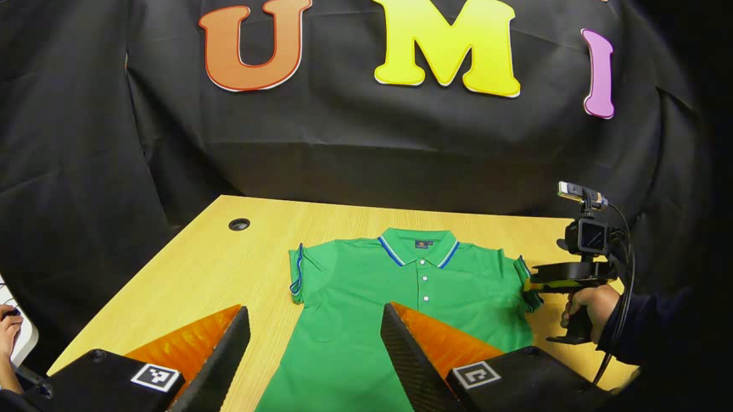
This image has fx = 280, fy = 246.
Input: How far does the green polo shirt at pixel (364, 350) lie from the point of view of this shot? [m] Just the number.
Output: 0.33
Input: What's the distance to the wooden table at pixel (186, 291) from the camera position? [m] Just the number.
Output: 0.38
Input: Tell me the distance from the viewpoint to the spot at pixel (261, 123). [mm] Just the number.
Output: 598
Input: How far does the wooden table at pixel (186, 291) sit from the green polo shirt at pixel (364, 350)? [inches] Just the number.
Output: 13
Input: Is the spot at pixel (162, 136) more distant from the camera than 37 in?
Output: Nope.
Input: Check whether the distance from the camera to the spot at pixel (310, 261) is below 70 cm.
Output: Yep.
